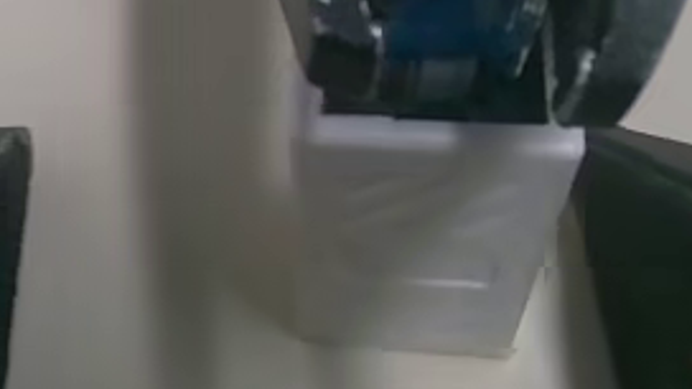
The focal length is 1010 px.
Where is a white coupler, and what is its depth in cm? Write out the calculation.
Location: (428, 230)
Edge pixels: (291, 208), (545, 250)
Size in the image = sqrt((545 - 291)^2 + (250 - 208)^2) = 257 px
True size: about 2.2 cm
Distance from the camera = focal length * true size / size in the image = 1010 * 2.2 / 257 = 8.6 cm
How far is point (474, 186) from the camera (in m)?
0.076
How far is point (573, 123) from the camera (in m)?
0.064
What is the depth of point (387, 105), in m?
0.075
